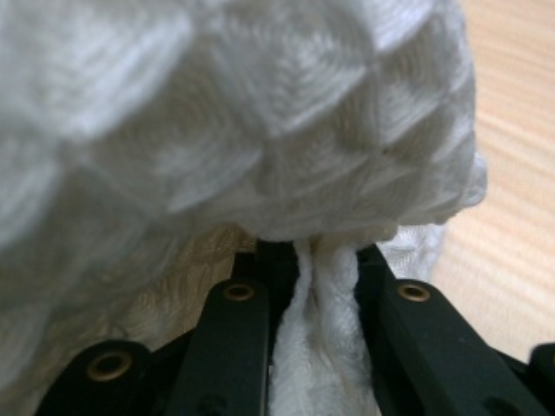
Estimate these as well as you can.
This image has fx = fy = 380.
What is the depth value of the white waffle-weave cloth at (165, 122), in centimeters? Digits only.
4.8

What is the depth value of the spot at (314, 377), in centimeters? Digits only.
7.4

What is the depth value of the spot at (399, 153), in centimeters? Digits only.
6.3

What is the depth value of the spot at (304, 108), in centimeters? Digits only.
5.2

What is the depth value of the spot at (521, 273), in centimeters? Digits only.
14.6

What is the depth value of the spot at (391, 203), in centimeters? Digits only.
7.2

